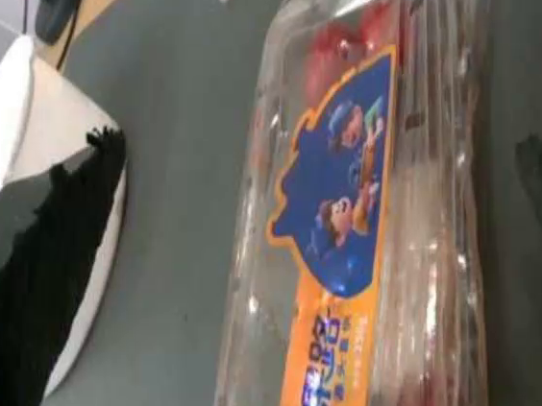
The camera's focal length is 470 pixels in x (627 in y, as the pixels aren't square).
<question>Estimate the real-world distance between the surface at (352, 213) and the tray at pixel (362, 225). [cm] Reply in plain English.</question>
<answer>Measured point to point, the surface at (352, 213) and the tray at pixel (362, 225) are 0.6 centimeters apart.</answer>
<question>Range to the tray at pixel (362, 225), in cm? Reply in plain English.</question>
<answer>The range from the camera to the tray at pixel (362, 225) is 14.3 centimeters.</answer>
<question>How far would I have to move to get from the surface at (213, 56) to the surface at (147, 370) in a straight line, in cm? Reply in plain English.</question>
<answer>The direct distance between the surface at (213, 56) and the surface at (147, 370) works out to 15.6 centimeters.</answer>
<question>Guess how far the surface at (455, 403) is from the lens. [cm] Reply in plain English.</question>
<answer>The range from the camera to the surface at (455, 403) is 11.7 centimeters.</answer>
<question>I want to know how far the surface at (215, 300) is from the camera. [cm] Reply in plain English.</question>
<answer>The camera depth at the surface at (215, 300) is 24.4 centimeters.</answer>
